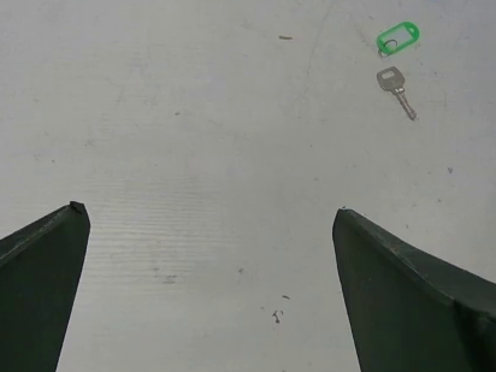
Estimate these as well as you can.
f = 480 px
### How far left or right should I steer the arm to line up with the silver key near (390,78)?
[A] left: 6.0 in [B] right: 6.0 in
[B]

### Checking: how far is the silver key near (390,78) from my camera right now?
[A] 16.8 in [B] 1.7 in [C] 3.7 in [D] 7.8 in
[A]

